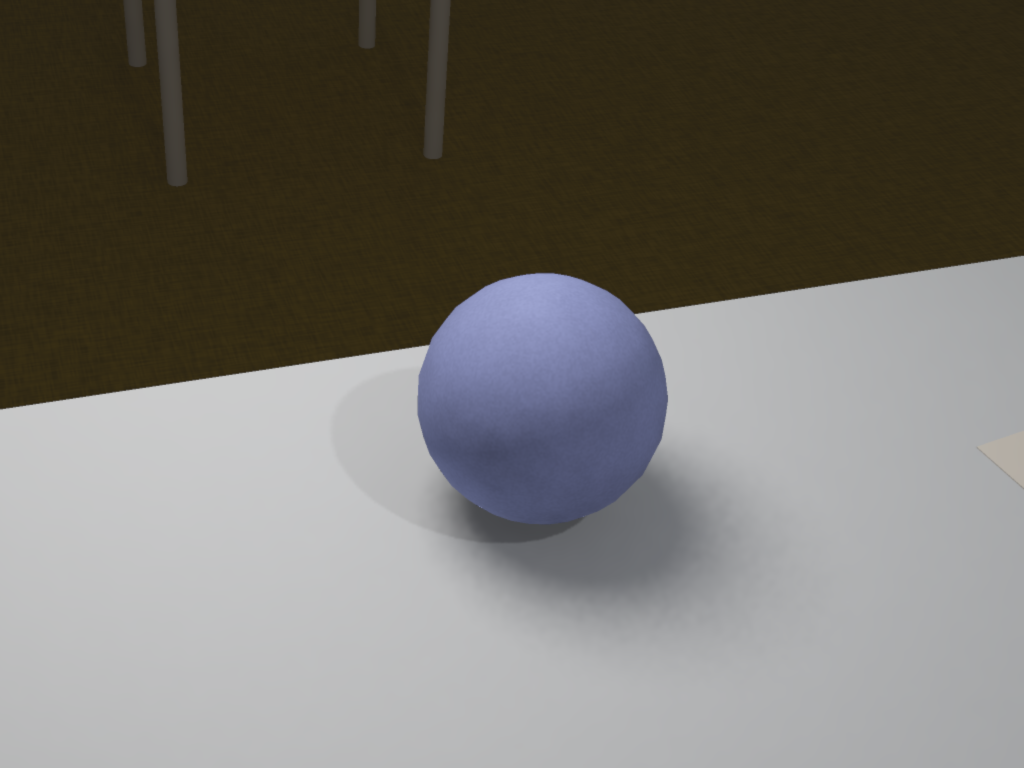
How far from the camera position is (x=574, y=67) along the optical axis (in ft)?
8.21

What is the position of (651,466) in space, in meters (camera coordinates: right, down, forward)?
(0.034, 0.020, 0.366)

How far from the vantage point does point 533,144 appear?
7.486 ft

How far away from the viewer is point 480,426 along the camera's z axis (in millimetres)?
314

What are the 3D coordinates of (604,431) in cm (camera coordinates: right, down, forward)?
(2.0, 1.0, 31.3)

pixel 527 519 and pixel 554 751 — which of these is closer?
pixel 554 751

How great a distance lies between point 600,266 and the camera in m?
2.03

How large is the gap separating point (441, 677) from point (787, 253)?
184.3cm

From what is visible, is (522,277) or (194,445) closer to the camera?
(522,277)

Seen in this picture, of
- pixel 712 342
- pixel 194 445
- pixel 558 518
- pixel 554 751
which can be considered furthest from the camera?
pixel 712 342

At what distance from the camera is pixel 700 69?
2.53 m

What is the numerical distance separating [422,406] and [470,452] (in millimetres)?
19

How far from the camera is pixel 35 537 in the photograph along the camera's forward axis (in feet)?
1.08

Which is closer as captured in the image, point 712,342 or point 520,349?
point 520,349

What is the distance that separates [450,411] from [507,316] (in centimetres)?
2.4

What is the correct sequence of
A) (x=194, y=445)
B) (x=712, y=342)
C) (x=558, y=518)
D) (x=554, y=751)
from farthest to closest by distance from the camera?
1. (x=712, y=342)
2. (x=194, y=445)
3. (x=558, y=518)
4. (x=554, y=751)

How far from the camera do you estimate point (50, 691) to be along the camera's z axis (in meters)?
0.30

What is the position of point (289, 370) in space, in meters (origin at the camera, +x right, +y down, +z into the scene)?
(-0.058, -0.004, 0.385)

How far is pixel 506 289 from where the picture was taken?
0.33 meters

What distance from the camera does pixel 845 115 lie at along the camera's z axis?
8.007 ft

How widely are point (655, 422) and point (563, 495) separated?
0.086ft

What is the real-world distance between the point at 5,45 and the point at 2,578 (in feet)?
7.48

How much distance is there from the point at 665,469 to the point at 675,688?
70mm
